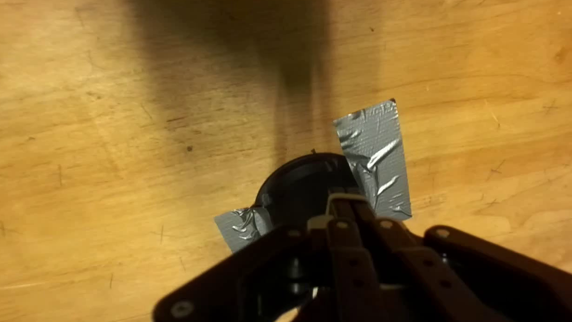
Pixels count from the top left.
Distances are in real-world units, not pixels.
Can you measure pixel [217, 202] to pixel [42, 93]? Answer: 13.9 cm.
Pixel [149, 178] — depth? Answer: 25.6 cm.
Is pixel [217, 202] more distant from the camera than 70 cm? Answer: No.
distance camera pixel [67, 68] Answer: 20.8 cm.
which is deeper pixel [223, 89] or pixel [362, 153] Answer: Pixel [362, 153].
